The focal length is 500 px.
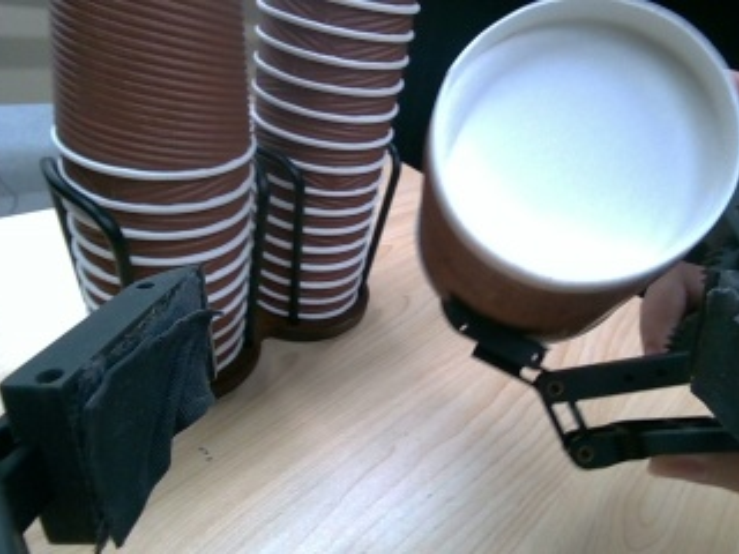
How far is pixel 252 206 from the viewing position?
10.68 inches

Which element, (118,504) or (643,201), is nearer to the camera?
(118,504)

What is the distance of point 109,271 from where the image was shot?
24.4cm

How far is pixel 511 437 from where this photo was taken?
1.038 feet

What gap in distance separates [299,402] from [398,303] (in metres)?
0.13

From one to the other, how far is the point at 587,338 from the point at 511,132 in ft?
1.15

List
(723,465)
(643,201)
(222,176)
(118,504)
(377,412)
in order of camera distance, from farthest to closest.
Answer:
1. (377,412)
2. (222,176)
3. (723,465)
4. (643,201)
5. (118,504)

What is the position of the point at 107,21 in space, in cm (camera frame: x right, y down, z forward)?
(-9.5, -9.3, 18.6)

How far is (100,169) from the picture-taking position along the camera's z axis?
21.1 cm

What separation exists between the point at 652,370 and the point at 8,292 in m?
0.38

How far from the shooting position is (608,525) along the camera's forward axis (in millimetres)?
275

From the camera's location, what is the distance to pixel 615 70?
111 mm

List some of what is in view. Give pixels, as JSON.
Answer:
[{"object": "black wire holder", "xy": [292, 231]}]

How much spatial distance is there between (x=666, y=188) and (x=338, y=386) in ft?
0.83

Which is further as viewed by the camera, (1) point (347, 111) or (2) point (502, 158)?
(1) point (347, 111)

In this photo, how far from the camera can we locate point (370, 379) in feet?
1.11

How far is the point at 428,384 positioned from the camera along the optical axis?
34.4cm

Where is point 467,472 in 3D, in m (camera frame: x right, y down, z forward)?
(0.058, 0.114, 0.290)
